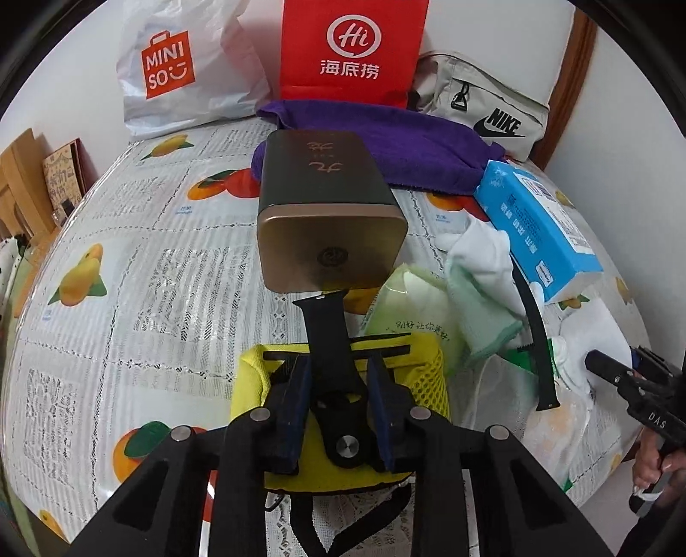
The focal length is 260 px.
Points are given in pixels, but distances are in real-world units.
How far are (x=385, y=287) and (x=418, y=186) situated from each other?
0.532 ft

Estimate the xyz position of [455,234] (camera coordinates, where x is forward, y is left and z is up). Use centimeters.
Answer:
(22.9, -11.1, 6.0)

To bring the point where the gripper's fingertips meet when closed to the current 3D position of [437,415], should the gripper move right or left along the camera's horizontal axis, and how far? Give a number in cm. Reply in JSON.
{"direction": "right", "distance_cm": 3.1}

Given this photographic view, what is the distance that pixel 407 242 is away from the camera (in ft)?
0.692

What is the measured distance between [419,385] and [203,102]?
1.413 feet

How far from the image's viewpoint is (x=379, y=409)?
0.080 m

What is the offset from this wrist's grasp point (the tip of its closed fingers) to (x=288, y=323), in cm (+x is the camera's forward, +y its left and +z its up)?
(2.4, 3.0, 1.9)

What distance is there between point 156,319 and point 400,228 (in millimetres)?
159

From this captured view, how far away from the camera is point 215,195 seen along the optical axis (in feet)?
0.703

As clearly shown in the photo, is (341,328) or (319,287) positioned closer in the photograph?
(341,328)

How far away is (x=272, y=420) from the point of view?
7.3 cm

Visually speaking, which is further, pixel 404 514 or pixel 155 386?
pixel 155 386

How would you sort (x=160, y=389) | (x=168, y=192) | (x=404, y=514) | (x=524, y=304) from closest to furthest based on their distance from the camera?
(x=404, y=514)
(x=160, y=389)
(x=524, y=304)
(x=168, y=192)

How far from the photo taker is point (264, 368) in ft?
0.342

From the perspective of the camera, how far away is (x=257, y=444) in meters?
0.065

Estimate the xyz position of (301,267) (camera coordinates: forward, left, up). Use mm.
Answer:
(149, 21, 17)

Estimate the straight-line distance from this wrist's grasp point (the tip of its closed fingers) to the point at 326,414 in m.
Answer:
0.034

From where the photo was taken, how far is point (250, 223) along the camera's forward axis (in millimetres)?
197

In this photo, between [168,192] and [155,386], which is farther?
[168,192]

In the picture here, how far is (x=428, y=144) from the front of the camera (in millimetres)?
343

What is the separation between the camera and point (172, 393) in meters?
0.119

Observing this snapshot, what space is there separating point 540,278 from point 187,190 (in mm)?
352

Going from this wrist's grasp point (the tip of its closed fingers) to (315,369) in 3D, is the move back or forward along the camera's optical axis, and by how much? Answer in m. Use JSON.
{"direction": "back", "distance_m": 0.019}

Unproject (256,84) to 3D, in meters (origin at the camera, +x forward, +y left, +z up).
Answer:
(0.302, 0.132, 0.341)

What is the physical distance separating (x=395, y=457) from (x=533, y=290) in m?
0.207

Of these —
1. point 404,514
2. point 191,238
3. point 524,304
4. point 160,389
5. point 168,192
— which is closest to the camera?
point 404,514

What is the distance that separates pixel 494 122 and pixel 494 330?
1.601 ft
